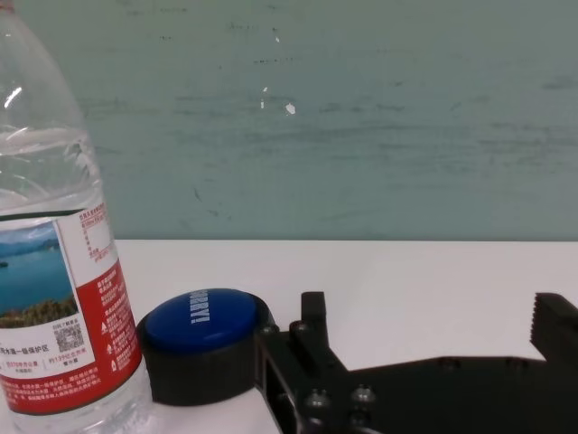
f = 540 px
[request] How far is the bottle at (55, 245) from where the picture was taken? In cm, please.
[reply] 22.1 cm.
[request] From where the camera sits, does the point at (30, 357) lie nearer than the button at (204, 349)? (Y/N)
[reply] Y.
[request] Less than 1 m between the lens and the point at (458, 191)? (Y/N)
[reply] Y.
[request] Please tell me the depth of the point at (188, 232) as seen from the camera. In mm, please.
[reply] 556 mm.
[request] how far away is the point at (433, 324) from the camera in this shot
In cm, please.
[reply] 35.1 cm.
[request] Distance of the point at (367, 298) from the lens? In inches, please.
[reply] 15.5 in.
